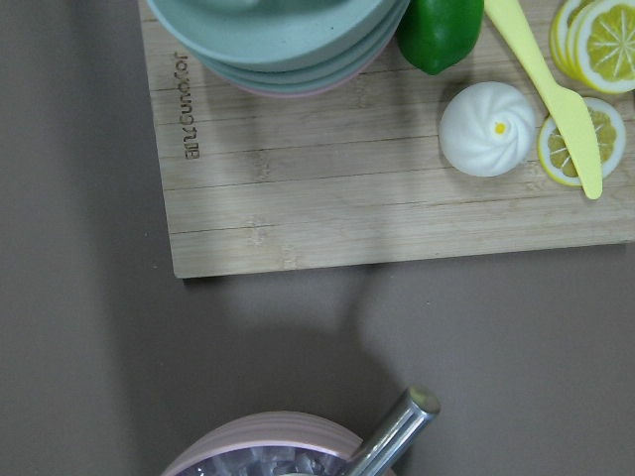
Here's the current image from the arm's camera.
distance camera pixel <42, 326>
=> 35.4 cm
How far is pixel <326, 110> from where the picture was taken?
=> 31.2 cm
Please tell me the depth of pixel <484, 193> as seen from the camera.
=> 32.1 cm
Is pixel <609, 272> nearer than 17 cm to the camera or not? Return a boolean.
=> false
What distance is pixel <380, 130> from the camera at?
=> 31.4 cm
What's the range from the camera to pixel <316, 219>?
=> 32.4 cm
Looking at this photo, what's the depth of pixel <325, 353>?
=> 35.5 cm
